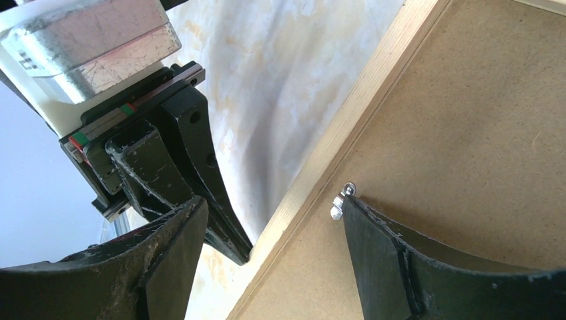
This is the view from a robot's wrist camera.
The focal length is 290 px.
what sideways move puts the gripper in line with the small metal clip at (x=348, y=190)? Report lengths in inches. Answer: right 1.5 in
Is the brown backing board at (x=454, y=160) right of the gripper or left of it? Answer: right
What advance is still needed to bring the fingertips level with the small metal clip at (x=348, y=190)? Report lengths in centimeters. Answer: roughly 0.8 cm
